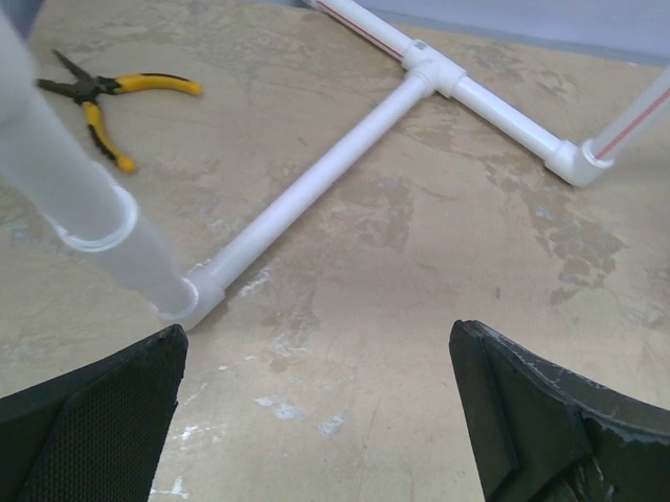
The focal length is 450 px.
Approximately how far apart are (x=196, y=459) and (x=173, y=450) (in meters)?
0.02

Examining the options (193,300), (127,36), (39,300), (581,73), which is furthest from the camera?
(581,73)

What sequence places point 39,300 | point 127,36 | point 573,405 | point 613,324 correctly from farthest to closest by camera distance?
point 127,36 > point 613,324 > point 39,300 > point 573,405

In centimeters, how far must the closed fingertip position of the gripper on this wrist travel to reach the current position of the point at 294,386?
23.0

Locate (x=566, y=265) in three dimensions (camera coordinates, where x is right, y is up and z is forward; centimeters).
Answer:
(23.0, -1.4, 43.6)

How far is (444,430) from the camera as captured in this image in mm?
361

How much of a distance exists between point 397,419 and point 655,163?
1.392ft

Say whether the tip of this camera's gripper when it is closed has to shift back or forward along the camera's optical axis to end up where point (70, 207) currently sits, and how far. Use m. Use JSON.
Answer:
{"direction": "forward", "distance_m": 0.029}

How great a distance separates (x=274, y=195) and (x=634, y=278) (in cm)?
36.8

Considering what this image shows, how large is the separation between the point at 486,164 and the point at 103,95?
1.289 feet

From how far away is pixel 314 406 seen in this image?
0.36 m

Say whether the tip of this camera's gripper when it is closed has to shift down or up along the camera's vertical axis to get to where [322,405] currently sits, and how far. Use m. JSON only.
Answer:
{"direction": "down", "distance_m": 0.097}

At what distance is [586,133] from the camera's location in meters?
0.51

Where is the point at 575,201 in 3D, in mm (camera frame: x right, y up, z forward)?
(256, 53, 468)

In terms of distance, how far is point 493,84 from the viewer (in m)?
0.52

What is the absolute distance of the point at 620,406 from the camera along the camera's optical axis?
79 mm

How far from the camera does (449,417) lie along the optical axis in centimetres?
36.5

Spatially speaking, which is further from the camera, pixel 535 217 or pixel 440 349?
pixel 535 217

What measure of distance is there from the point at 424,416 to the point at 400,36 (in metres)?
0.39

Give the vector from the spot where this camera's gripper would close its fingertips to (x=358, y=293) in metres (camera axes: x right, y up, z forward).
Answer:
(0.024, -0.012, 0.250)

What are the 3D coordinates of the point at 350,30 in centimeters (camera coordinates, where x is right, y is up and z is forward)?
(1.8, 25.6, 52.3)

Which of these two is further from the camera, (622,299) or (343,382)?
(622,299)

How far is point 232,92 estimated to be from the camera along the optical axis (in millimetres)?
468

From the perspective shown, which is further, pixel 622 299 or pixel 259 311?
pixel 622 299

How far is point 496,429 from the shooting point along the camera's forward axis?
0.12 meters

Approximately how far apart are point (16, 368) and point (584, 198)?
0.54 metres

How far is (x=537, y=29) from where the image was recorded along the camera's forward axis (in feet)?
1.89
